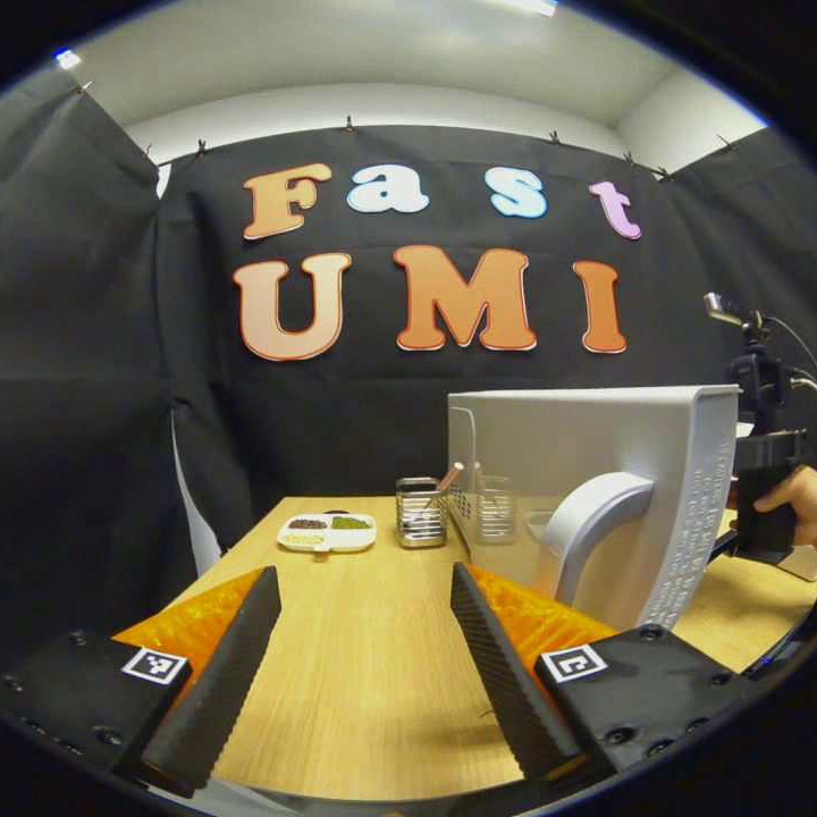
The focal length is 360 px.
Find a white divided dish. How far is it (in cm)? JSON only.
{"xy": [326, 540], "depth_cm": 55.4}
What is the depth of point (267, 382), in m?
0.94
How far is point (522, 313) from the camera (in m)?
0.85
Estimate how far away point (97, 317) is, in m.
0.68
